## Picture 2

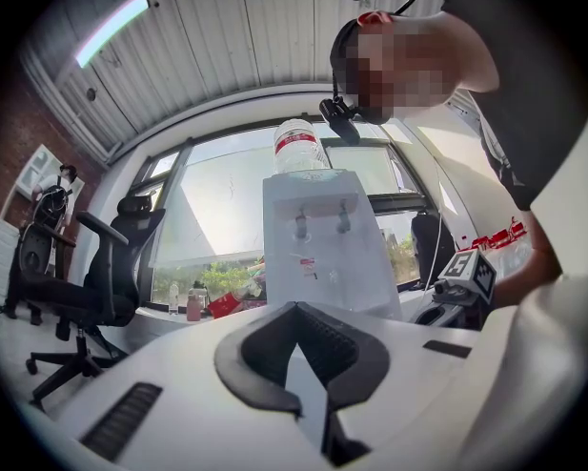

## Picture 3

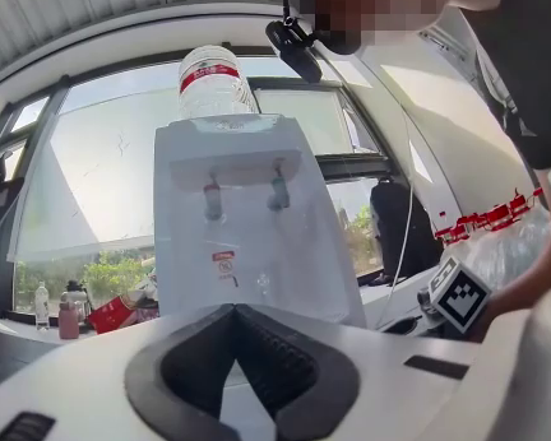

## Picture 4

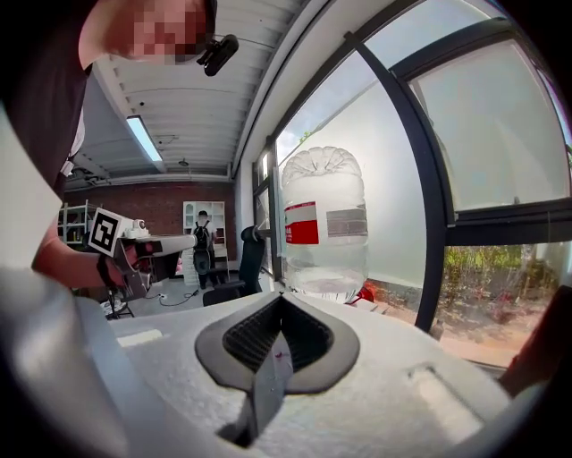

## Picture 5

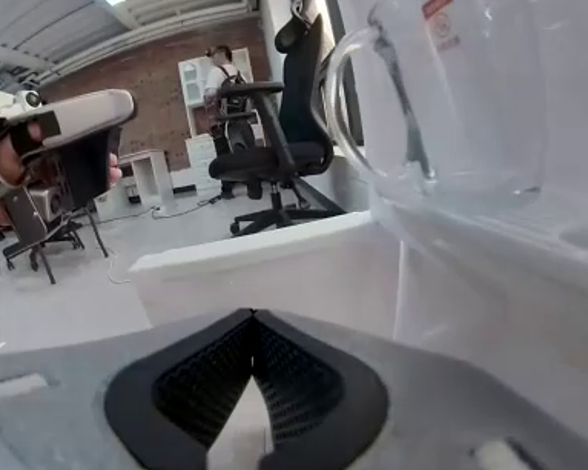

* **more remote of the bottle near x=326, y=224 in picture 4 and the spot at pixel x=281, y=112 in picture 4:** the spot at pixel x=281, y=112 in picture 4
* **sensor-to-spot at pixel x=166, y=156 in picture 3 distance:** 280 mm
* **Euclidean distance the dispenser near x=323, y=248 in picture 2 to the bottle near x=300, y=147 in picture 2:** 427 mm
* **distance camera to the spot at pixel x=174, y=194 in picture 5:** 3262 mm
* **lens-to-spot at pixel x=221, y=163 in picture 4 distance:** 3086 mm
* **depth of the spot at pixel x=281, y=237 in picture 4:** 1843 mm
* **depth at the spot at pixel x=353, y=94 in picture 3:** 1429 mm
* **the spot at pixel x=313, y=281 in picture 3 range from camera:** 299 mm
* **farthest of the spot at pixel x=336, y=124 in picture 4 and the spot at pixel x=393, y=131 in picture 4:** the spot at pixel x=336, y=124 in picture 4
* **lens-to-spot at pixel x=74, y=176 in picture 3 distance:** 764 mm
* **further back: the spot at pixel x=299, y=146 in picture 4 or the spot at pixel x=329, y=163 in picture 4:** the spot at pixel x=299, y=146 in picture 4
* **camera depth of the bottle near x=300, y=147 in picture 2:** 523 mm
